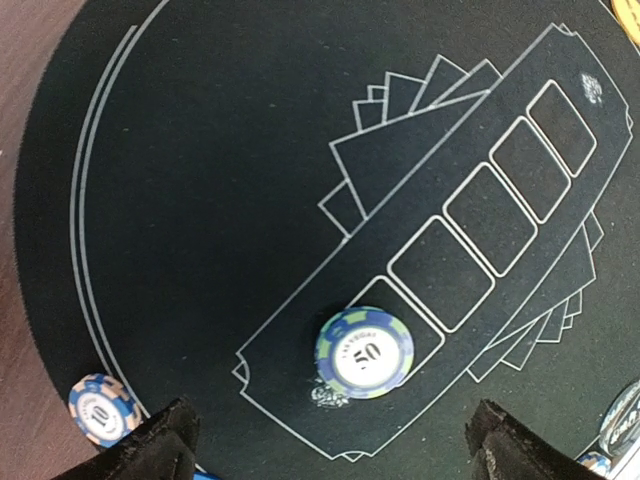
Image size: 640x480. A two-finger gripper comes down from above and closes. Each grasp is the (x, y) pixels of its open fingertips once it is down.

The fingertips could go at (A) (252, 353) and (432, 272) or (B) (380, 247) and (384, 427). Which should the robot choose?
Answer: B

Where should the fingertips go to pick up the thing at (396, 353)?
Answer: [[296, 377], [426, 318]]

